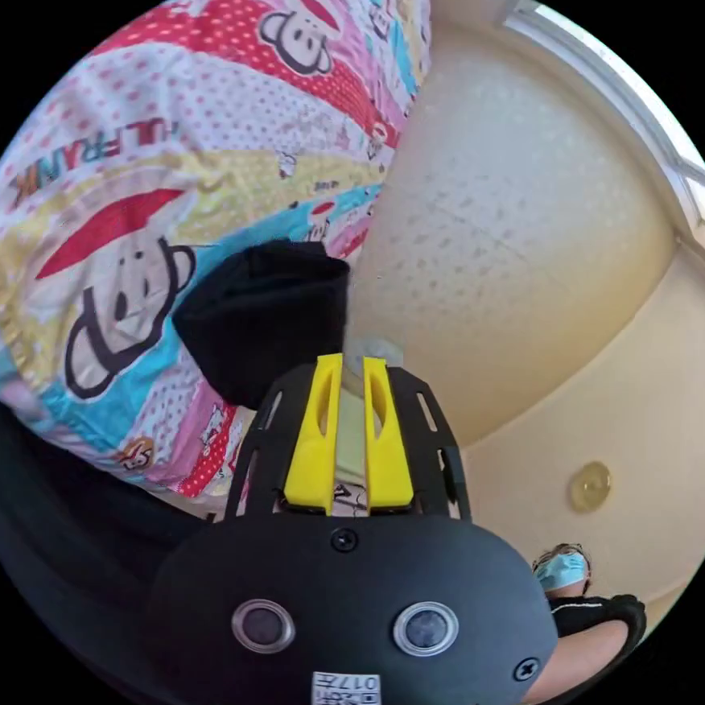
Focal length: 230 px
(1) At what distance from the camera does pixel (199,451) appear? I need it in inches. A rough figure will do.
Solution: 16 in.
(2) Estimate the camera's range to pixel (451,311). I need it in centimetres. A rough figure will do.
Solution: 176 cm.
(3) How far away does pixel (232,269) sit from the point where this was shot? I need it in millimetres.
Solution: 319 mm.
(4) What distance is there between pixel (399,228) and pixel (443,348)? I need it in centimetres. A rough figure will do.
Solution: 112 cm.
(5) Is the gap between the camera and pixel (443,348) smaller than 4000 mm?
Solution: Yes.
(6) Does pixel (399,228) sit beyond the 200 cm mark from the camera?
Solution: No.
